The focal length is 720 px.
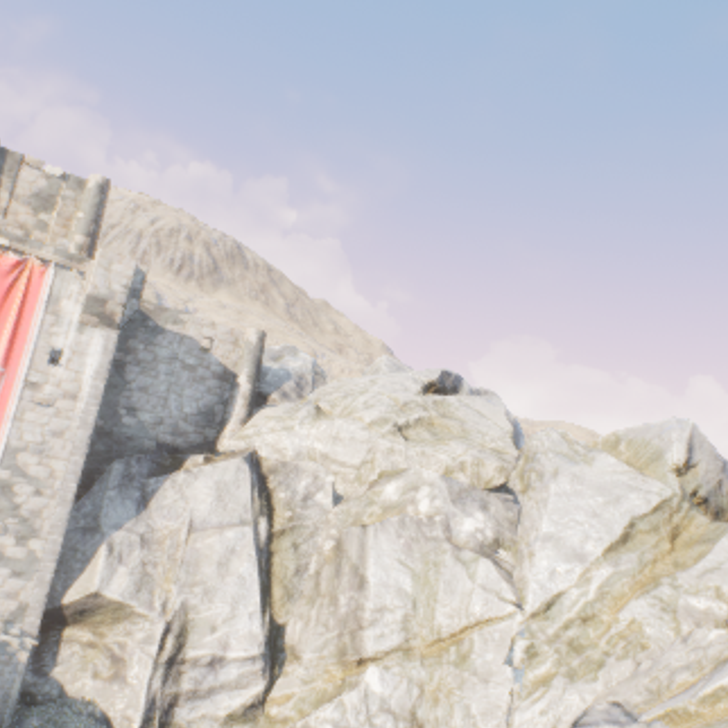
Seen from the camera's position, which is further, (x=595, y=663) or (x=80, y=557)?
(x=80, y=557)

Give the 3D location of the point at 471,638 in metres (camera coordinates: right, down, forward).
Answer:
(3.53, 9.11, 22.97)

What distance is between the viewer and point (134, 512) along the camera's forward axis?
1163 inches

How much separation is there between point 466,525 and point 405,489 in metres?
3.46

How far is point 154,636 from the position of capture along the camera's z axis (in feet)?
86.3

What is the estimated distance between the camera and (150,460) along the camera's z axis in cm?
3158

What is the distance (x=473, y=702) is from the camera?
21.5 meters

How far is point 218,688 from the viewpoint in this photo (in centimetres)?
2536

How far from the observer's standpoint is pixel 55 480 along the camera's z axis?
89.1ft

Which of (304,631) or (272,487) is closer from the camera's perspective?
(304,631)

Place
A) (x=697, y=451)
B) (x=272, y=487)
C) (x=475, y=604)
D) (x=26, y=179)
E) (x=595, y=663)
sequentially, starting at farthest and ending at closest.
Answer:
1. (x=26, y=179)
2. (x=272, y=487)
3. (x=697, y=451)
4. (x=475, y=604)
5. (x=595, y=663)

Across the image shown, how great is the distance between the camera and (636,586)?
23.4 meters

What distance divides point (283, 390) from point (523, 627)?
17248mm

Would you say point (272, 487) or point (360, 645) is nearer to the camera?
point (360, 645)

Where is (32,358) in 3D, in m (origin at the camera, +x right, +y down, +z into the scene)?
(-12.37, -0.03, 27.56)

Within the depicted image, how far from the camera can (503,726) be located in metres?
20.6

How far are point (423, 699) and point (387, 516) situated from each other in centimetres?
771

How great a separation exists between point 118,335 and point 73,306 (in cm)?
369

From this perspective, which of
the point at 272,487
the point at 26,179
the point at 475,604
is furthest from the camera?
the point at 26,179

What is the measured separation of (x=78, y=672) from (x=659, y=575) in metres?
21.0

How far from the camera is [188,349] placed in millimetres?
33328

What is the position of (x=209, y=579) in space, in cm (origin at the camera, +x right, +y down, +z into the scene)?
(-602, 857, 2782)

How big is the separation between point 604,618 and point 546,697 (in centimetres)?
355
